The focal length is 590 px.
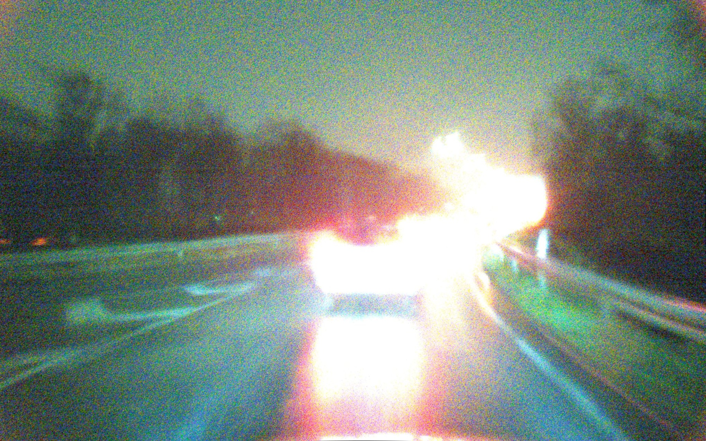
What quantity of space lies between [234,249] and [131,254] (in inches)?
280

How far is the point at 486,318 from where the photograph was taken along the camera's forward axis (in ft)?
30.3

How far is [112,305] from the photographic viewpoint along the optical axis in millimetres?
10802

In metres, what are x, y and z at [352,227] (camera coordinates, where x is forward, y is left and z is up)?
(10.14, 0.10, -0.17)

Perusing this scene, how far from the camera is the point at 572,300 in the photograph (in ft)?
35.1

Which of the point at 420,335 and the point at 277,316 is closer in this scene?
the point at 420,335

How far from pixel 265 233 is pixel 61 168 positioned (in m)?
25.6

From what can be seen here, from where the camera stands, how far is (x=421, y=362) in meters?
6.51

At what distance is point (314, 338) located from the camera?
299 inches

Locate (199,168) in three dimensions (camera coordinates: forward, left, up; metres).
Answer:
(53.96, 14.49, 4.16)

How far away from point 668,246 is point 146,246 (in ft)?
52.3

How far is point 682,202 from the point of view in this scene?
1111 cm

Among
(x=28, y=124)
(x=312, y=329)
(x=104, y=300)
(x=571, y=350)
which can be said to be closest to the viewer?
(x=571, y=350)

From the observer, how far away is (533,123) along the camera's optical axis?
58242 mm

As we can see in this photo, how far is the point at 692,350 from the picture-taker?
259 inches

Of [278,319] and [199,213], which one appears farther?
[199,213]

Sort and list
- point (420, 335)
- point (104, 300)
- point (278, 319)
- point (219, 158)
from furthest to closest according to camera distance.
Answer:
point (219, 158), point (104, 300), point (278, 319), point (420, 335)

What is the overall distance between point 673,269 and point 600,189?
14.2 meters

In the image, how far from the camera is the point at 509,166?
59.2 metres

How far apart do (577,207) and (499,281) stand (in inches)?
1832

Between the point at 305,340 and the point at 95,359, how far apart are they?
242cm

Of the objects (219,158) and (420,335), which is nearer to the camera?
(420,335)

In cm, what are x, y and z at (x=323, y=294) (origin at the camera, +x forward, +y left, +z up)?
(983, 58, -123)
